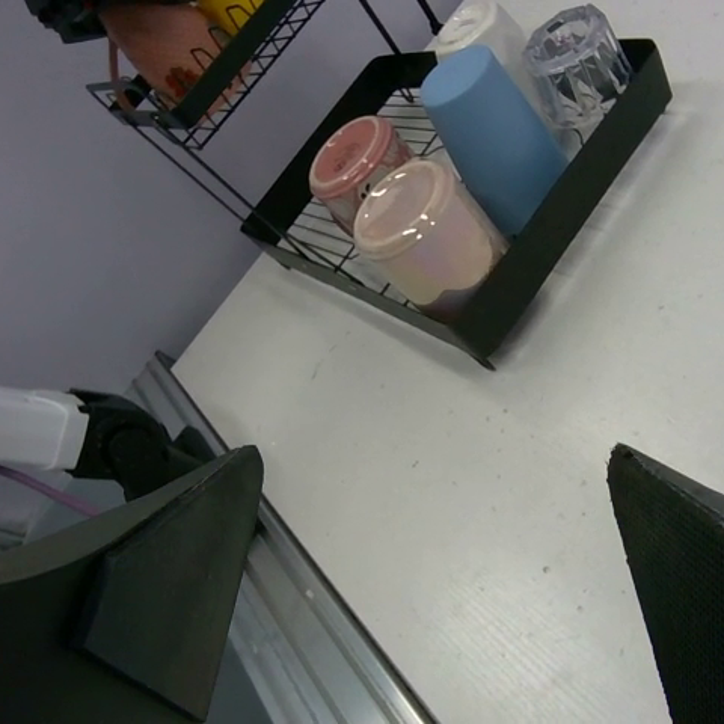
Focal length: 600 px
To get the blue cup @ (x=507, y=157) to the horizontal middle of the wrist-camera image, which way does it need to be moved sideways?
Left.
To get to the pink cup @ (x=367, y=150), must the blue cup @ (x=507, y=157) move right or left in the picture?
Left.
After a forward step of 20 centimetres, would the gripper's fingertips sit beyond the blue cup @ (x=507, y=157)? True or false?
False.
